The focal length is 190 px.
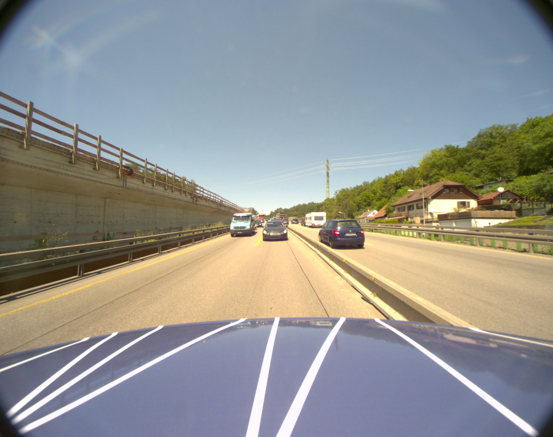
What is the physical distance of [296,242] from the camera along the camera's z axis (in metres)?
13.8

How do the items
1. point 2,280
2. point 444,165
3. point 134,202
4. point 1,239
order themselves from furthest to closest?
1. point 444,165
2. point 134,202
3. point 1,239
4. point 2,280

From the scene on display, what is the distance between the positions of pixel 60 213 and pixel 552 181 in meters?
56.6

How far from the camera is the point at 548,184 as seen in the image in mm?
29662

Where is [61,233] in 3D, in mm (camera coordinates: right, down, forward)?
(-9979, 608, 8961)

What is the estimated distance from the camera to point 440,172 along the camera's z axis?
3141 inches

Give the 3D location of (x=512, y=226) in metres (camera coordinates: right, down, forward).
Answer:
(26.72, 0.68, 22.12)

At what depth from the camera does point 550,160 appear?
51614mm

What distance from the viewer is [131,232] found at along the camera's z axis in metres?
13.4

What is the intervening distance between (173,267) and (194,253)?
128 inches

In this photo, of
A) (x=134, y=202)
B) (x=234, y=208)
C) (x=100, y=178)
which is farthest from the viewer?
(x=234, y=208)

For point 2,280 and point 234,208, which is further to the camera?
point 234,208

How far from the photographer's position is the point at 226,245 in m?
13.2

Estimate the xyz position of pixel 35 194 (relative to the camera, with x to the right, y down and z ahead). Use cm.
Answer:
(-994, -106, 797)

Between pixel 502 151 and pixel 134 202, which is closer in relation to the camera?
pixel 134 202

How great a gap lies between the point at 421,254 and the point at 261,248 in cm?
772

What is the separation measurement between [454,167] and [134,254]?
105 m

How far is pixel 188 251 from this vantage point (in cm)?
1115

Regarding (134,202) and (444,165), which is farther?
(444,165)

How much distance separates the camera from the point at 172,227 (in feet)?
61.9

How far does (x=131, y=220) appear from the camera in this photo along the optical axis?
1331cm

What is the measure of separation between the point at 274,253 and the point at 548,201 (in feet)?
158

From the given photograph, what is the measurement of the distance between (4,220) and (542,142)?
3514 inches
